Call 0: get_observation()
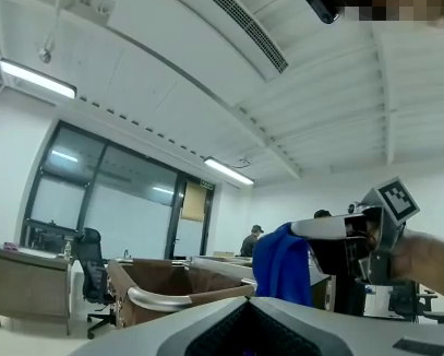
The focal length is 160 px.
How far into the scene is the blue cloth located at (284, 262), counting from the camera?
17 cm
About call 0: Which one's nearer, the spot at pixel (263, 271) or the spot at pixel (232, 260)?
The spot at pixel (263, 271)
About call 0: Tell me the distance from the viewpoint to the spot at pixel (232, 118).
226 cm
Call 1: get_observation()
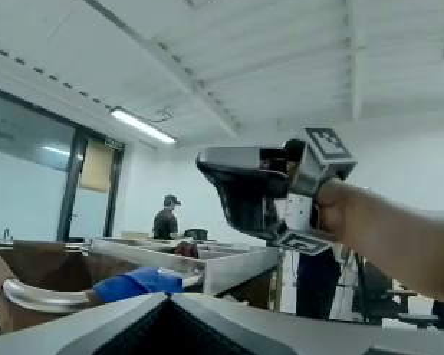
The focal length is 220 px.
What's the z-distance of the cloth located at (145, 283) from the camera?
25 cm
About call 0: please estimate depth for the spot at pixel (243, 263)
61 cm
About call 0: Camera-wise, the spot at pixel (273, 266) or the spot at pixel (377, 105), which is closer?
The spot at pixel (273, 266)
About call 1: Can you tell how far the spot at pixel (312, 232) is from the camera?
22 cm
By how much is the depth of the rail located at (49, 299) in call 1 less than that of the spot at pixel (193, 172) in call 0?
384 cm
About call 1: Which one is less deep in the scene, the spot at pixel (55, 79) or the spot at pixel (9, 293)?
The spot at pixel (9, 293)
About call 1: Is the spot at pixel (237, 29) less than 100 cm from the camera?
Nope
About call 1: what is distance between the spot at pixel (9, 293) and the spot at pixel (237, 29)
250 cm
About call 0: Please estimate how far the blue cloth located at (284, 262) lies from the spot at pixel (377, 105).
275 cm
